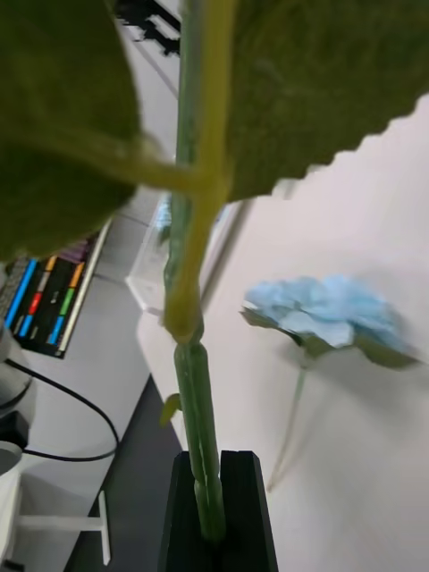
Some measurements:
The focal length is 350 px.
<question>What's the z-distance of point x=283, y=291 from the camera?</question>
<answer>37 cm</answer>
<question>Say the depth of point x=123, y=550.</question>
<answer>235 cm</answer>
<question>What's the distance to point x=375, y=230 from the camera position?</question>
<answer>43 cm</answer>
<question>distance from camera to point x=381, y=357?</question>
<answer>35 cm</answer>
